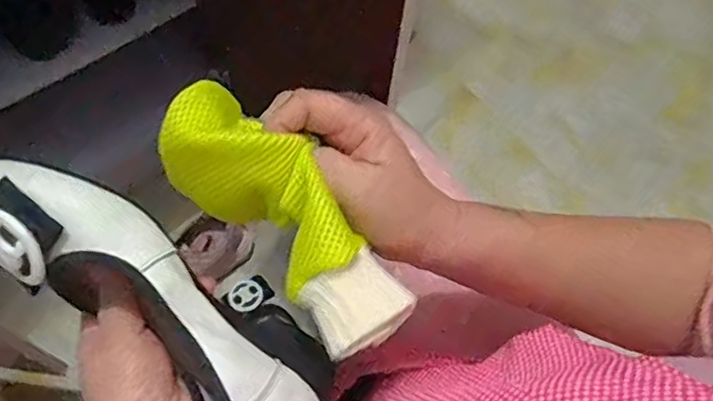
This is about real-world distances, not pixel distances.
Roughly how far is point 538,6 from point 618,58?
323mm

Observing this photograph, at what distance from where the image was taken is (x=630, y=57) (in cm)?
120.4

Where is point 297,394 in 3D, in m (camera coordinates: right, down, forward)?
(-0.031, 0.102, 0.320)

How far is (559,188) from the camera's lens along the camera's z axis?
3.572 ft

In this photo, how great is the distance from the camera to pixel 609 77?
1.162 metres

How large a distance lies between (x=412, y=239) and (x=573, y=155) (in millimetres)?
844

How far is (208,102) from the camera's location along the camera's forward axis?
30.7 centimetres

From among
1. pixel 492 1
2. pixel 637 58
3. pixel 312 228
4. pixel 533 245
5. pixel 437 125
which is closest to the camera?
pixel 312 228

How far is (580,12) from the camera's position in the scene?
151.0 cm

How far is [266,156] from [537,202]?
881mm

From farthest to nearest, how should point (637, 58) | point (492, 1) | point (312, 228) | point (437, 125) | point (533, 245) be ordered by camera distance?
1. point (492, 1)
2. point (637, 58)
3. point (437, 125)
4. point (533, 245)
5. point (312, 228)

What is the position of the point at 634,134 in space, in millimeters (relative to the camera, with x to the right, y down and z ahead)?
(495, -118, 1079)

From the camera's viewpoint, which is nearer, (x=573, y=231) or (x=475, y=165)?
(x=573, y=231)

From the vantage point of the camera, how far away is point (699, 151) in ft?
3.681

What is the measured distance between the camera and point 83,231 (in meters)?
0.299

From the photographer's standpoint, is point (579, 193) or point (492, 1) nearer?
point (579, 193)

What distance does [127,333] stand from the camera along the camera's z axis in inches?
13.06

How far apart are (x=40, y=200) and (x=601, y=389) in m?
0.271

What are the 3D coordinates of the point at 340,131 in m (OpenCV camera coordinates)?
(-0.008, -0.036, 0.310)

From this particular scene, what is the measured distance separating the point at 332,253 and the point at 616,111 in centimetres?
94.5

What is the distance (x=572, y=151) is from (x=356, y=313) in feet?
2.943

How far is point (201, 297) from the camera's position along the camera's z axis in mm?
319
